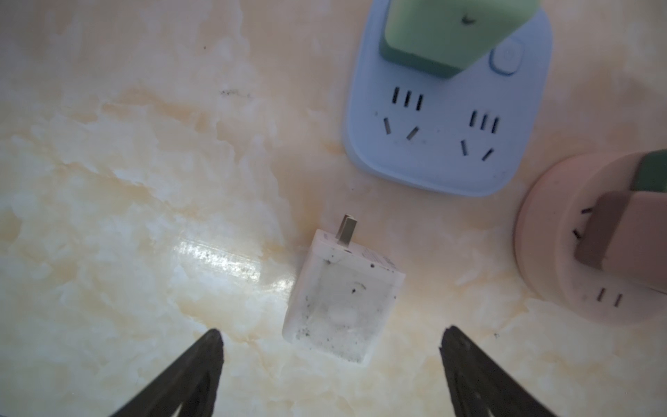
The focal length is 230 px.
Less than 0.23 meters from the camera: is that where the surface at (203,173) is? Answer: yes
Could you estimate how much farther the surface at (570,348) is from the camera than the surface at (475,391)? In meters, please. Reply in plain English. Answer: I'd say 0.107 meters.
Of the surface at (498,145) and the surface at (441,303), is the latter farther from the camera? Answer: yes
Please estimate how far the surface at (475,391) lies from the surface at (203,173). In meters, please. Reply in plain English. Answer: Straight line: 0.159 meters.
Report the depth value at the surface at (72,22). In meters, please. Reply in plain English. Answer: Its depth is about 0.127 meters.
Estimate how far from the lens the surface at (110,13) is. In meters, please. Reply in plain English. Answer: Maybe 0.128 meters.
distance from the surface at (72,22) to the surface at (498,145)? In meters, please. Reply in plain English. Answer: It's about 0.237 meters.
